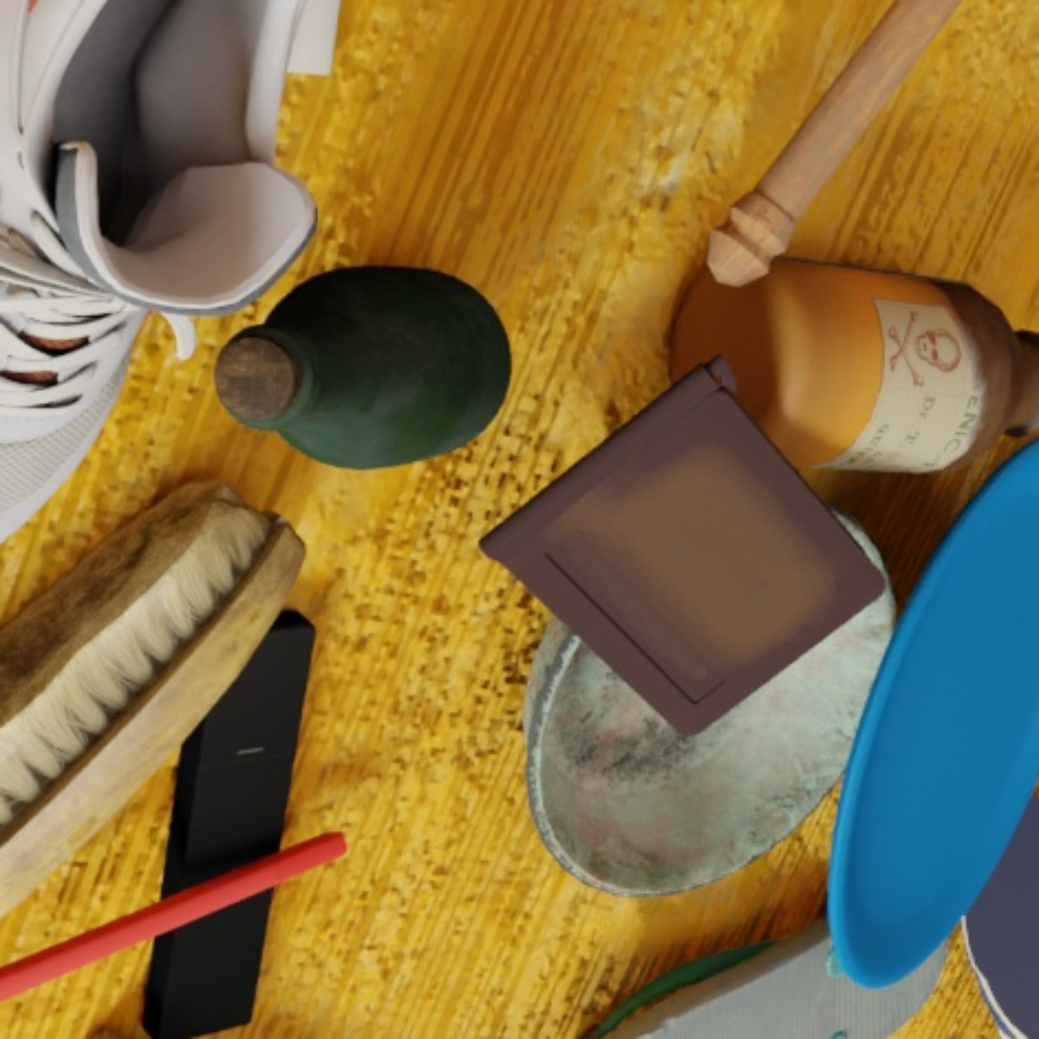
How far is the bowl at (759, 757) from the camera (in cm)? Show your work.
Opposite edges: (522, 714), (862, 714)
Physical size: about 12.0 cm
Size in the image = 862 - 522 = 340 px
Focal length: about 2020 px
Distance from the camera = focal length * physical size / size in the image = 2020 * 12.0 / 340 = 71.3 cm
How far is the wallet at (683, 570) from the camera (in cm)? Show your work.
Opposite edges: (575, 637), (794, 467)
Physical size: about 8.7 cm
Size in the image = sqrt((794 - 575)^2 + (637 - 467)^2) = 277 px
Distance from the camera = focal length * physical size / size in the image = 2020 * 8.7 / 277 = 63.4 cm
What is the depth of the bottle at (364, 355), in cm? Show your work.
Opposite edges: (215, 368), (511, 368)
Physical size: about 7.5 cm
Size in the image = 511 - 215 = 296 px
Distance from the camera = focal length * physical size / size in the image = 2020 * 7.5 / 296 = 51.2 cm
